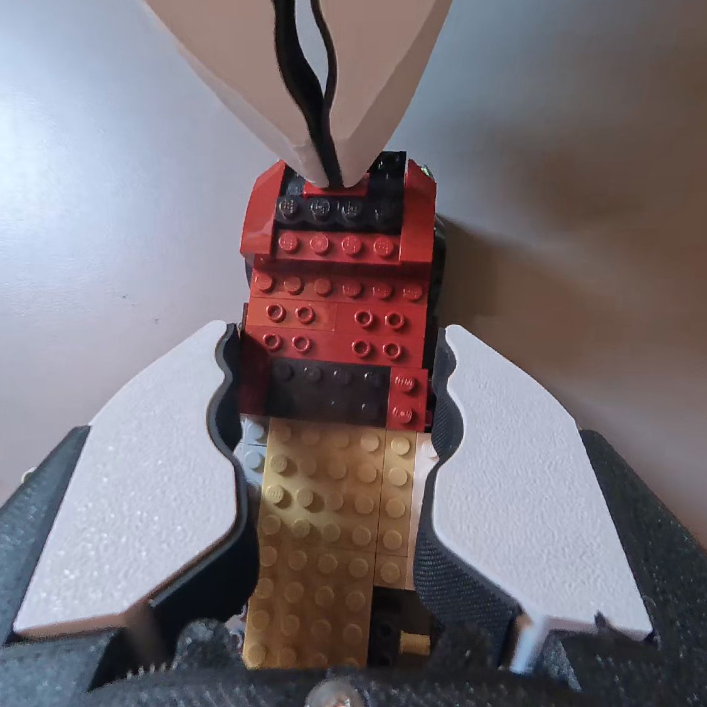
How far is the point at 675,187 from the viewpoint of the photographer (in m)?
0.160

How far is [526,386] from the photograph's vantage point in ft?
0.341

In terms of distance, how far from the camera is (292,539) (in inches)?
5.23

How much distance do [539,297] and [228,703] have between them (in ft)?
0.455

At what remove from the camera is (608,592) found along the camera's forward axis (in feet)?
0.215

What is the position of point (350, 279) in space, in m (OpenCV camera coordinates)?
(-0.001, -0.019, 0.135)

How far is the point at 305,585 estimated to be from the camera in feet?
0.428

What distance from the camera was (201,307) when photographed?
0.547 feet

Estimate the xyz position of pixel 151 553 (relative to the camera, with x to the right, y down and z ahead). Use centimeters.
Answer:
(-2.8, 2.8, 6.8)

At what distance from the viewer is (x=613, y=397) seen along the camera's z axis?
15.0 cm

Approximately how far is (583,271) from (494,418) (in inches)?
3.34

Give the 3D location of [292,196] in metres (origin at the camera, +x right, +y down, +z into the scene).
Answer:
(-0.016, -0.040, 0.130)

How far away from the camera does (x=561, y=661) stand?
0.193ft

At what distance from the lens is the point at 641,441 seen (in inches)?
5.81
